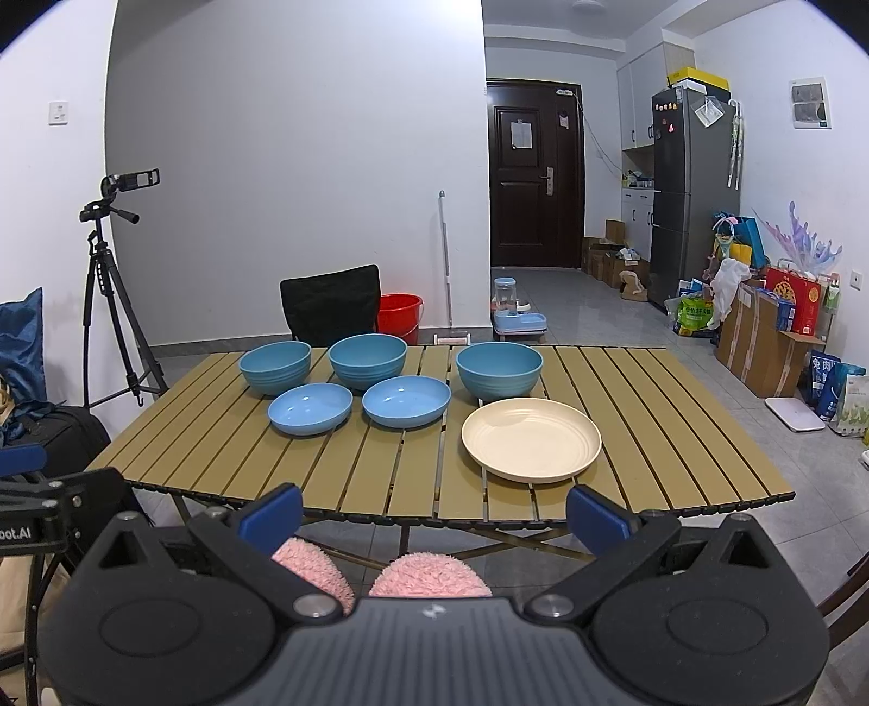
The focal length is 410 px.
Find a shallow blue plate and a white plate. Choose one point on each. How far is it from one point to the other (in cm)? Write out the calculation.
Shallow blue plate: at (408, 401), depth ≈ 67.9 cm
White plate: at (526, 440), depth ≈ 56.9 cm
Offset across the image ≈ 18.4 cm
Depth offset = 67.9 - 56.9 = 11.0 cm
Distance = √(offset across the image² + depth offset²) = √(18.4² + 11.0²) = 21.4 cm
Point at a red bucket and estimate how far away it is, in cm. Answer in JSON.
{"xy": [400, 315], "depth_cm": 191.5}
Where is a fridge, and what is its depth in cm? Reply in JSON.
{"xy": [692, 155], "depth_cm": 199.8}
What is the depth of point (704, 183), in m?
2.07
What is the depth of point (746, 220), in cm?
184.2
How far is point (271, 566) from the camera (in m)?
0.07
